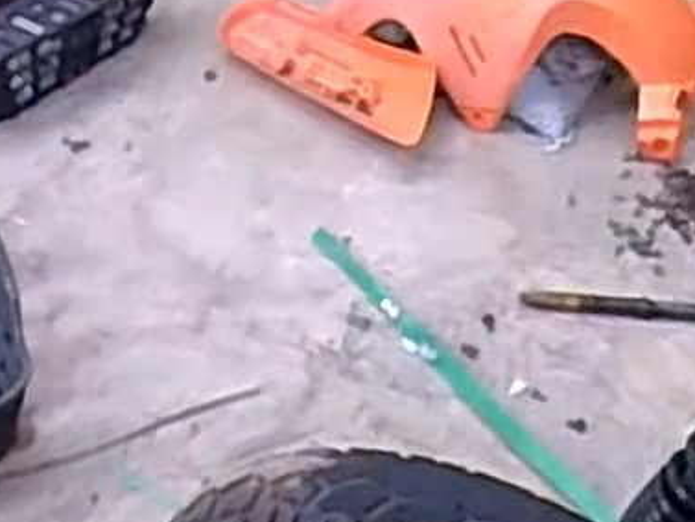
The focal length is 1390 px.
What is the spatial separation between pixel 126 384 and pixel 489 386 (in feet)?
1.126

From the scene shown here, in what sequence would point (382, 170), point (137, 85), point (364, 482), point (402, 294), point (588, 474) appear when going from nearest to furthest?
point (364, 482) → point (588, 474) → point (402, 294) → point (382, 170) → point (137, 85)

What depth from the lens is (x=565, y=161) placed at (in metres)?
1.555

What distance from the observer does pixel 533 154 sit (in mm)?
1564

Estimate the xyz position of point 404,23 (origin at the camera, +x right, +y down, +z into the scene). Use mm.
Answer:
(66, -276, 1600)

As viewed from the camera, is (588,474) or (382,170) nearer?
(588,474)

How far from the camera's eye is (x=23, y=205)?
1.521m

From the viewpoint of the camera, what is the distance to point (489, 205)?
1488 millimetres

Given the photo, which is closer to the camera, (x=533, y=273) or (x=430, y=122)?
(x=533, y=273)

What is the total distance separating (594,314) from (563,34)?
0.350 m

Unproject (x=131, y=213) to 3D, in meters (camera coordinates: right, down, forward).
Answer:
(-0.237, -0.053, 1.520)

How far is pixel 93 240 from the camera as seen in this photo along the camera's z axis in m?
1.484

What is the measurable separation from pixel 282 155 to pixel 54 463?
496 millimetres

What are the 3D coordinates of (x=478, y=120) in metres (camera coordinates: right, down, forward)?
(0.149, -0.160, 1.580)

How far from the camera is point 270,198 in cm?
152.5

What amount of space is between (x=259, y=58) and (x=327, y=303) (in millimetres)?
443

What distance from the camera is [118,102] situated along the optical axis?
1.684 metres

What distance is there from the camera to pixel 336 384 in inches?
51.33

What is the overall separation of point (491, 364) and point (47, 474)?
1.378ft

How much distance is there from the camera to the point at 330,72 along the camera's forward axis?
1.661 metres

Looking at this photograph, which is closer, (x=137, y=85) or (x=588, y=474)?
(x=588, y=474)

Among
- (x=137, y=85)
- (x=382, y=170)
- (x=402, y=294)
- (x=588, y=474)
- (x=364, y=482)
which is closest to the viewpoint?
(x=364, y=482)

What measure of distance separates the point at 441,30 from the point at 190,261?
0.387 m
